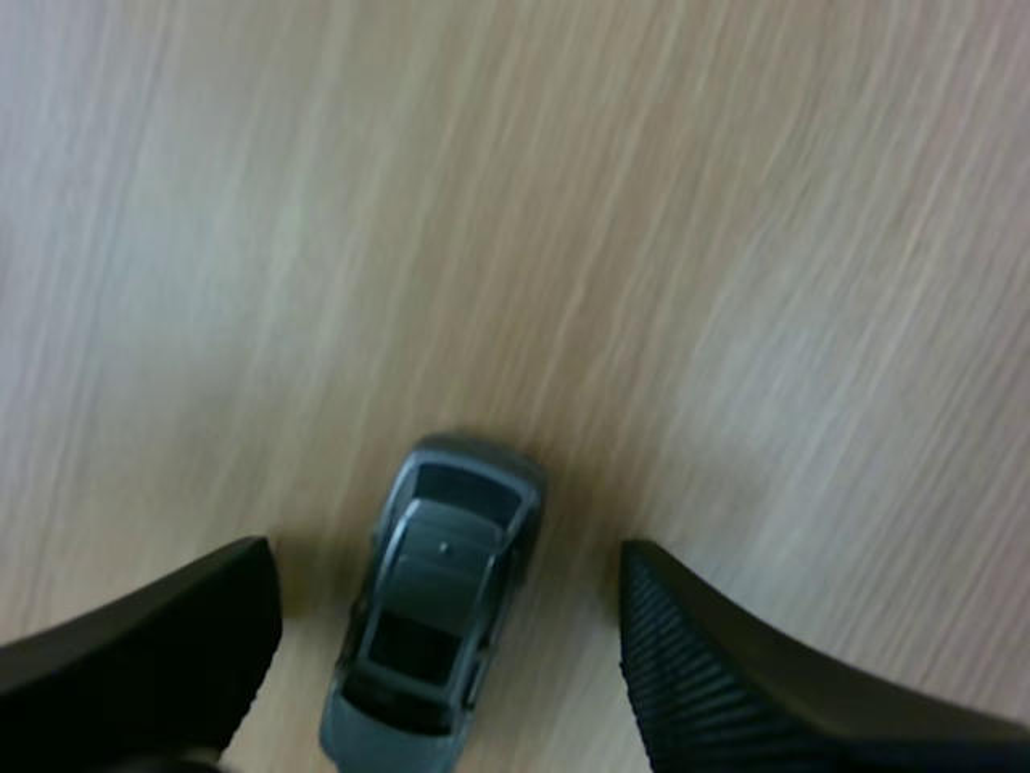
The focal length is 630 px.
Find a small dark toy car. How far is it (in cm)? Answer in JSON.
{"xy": [459, 522], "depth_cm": 9.8}
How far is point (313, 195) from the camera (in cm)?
10.7
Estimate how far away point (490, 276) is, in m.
0.109
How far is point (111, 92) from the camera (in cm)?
10.5
